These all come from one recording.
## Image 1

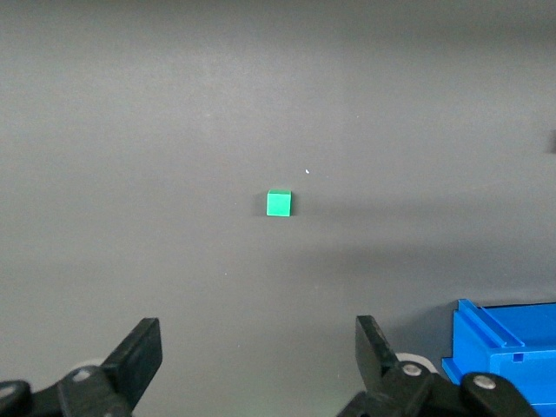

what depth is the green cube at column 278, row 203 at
0.524 m
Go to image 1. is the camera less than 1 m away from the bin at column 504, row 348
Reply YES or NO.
YES
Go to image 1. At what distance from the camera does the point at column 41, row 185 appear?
0.561 m
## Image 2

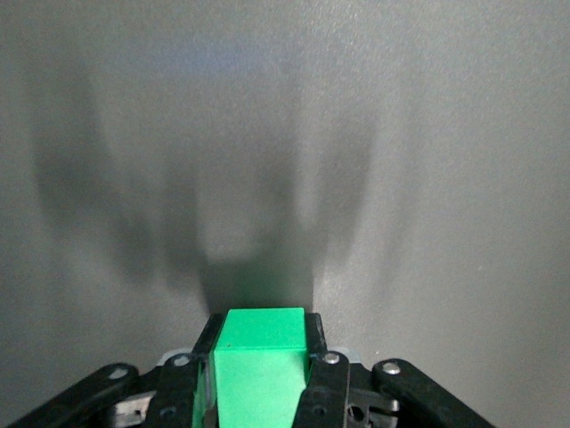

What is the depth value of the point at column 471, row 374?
0.189 m
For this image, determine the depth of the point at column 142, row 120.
0.138 m
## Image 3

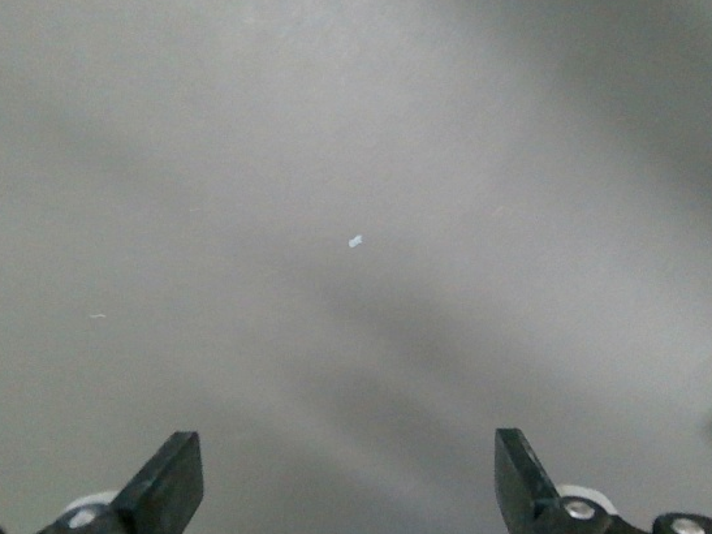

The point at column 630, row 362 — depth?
0.415 m
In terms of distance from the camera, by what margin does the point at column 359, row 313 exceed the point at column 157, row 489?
0.291 m
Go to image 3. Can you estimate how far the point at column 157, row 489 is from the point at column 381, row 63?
0.327 m
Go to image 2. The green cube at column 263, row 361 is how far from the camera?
0.127 m
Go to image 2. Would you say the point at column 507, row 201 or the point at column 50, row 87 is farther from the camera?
the point at column 507, row 201
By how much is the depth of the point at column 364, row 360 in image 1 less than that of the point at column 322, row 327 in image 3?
0.285 m
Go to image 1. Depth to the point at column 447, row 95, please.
0.511 m
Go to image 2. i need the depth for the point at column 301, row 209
0.154 m
